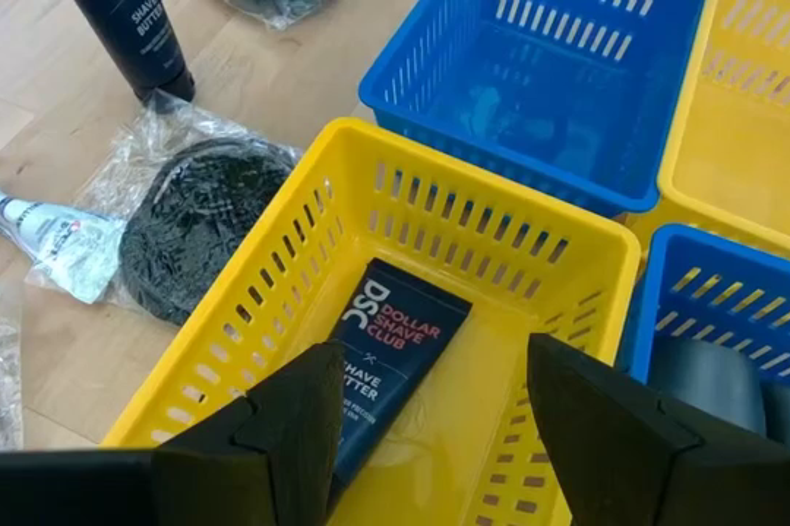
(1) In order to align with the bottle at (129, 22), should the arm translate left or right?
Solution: left
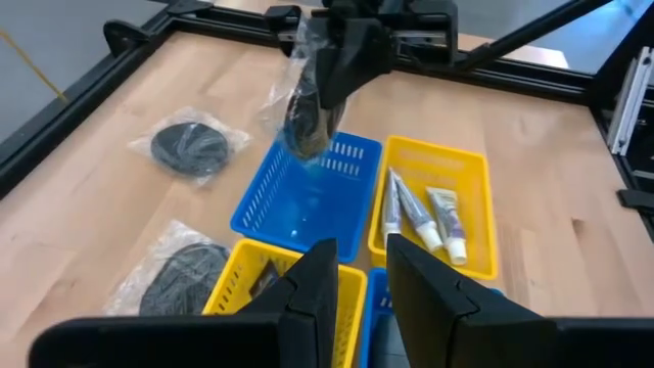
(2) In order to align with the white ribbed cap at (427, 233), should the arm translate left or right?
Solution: right
